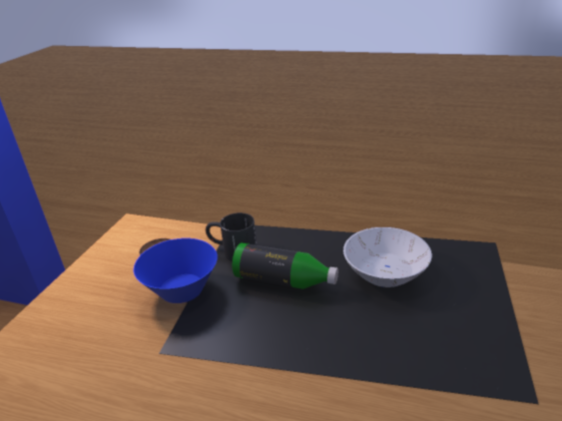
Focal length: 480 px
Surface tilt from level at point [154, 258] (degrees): 62
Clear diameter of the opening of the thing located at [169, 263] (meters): 0.149
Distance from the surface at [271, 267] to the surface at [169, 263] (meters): 0.213
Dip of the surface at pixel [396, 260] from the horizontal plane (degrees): 1
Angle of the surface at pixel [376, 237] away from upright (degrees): 33
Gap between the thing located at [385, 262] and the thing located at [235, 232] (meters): 0.186
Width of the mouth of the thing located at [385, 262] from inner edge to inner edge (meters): 0.158
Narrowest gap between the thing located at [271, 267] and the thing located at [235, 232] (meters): 0.008
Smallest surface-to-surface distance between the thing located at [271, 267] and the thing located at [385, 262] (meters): 0.023
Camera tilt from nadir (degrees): 59
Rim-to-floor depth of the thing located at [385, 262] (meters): 0.042
